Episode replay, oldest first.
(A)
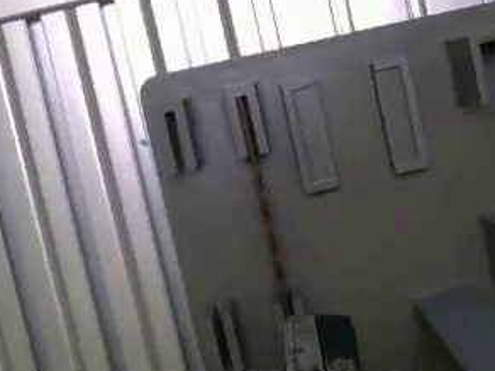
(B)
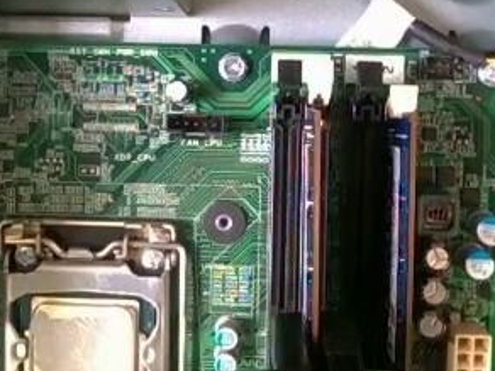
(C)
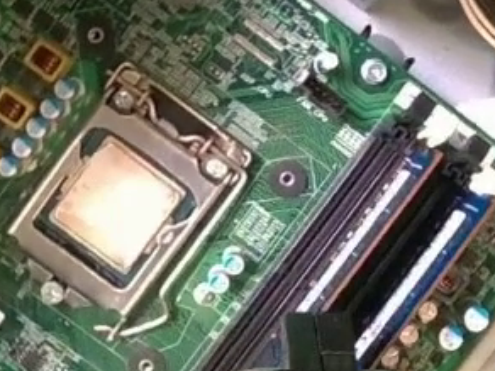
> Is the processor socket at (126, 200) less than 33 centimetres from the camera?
yes
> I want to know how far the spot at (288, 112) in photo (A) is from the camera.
33.7 centimetres
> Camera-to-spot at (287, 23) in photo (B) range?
19.3 centimetres
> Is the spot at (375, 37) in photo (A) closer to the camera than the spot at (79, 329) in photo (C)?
no
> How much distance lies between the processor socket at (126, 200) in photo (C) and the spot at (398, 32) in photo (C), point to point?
10.4 centimetres
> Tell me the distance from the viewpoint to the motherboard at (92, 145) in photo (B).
19.0 centimetres
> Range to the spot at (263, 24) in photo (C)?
20.8 centimetres
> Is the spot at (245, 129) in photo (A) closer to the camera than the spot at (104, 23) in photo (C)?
no
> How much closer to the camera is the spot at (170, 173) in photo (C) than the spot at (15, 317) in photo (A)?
16.0 centimetres
